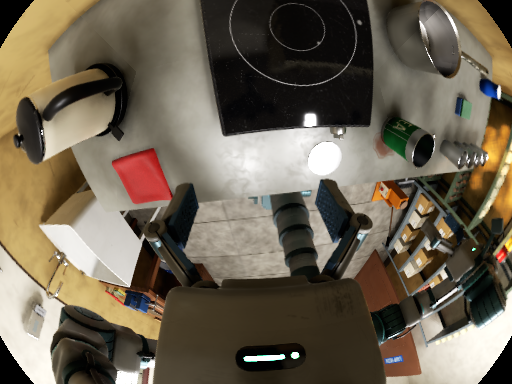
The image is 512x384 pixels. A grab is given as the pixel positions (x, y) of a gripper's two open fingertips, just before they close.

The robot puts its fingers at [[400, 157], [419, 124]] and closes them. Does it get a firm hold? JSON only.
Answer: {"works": true}

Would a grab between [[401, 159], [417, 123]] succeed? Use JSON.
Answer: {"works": true}

